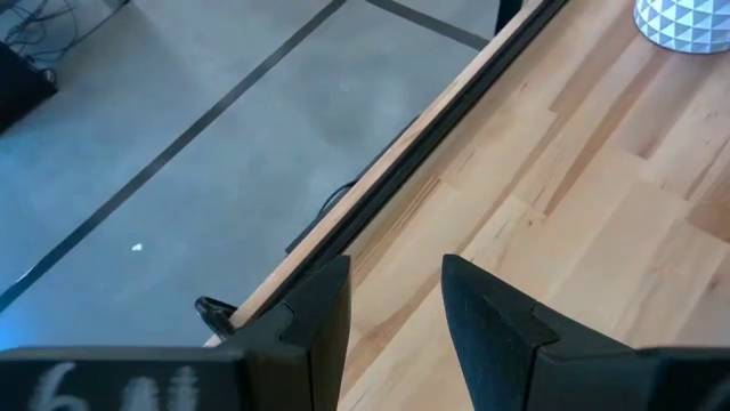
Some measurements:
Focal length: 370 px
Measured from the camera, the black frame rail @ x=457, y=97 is 0.438 metres away.
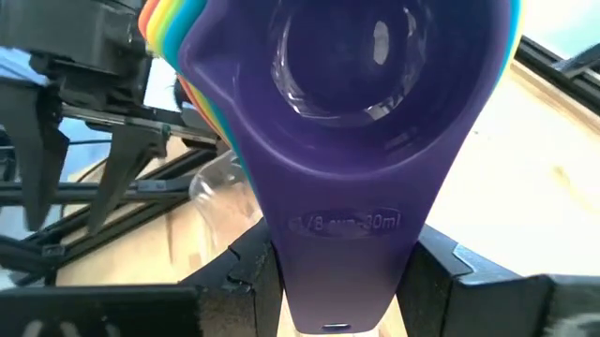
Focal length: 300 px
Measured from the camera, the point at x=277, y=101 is 0.065 metres away.
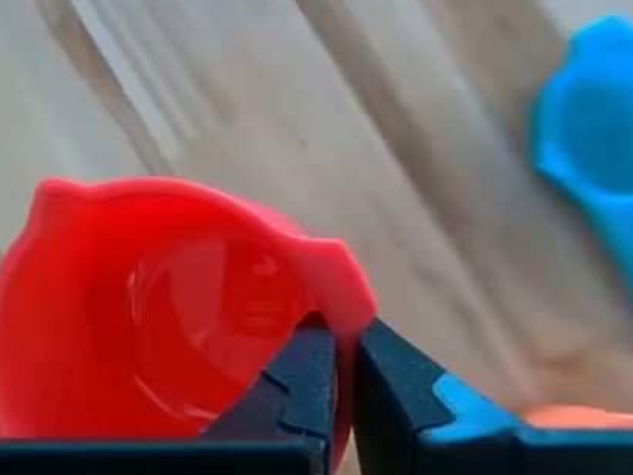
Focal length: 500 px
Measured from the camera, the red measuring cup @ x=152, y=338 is 0.138 metres away.
